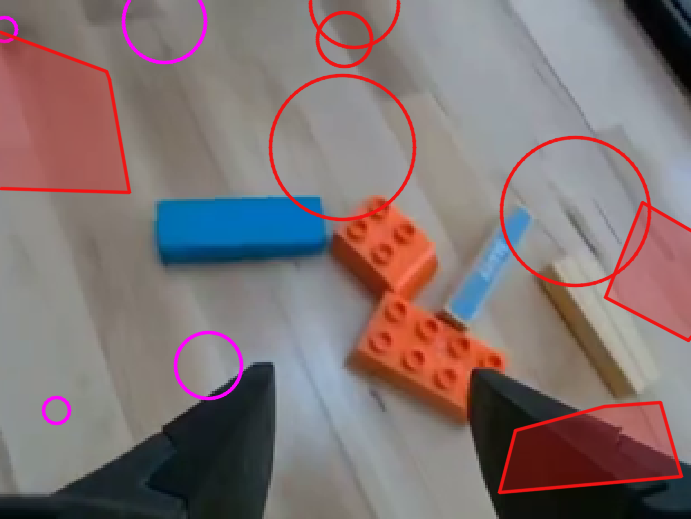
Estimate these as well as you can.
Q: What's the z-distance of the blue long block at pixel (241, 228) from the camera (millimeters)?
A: 238
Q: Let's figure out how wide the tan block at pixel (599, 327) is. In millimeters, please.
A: 29
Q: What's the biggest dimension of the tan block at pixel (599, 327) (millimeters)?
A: 74
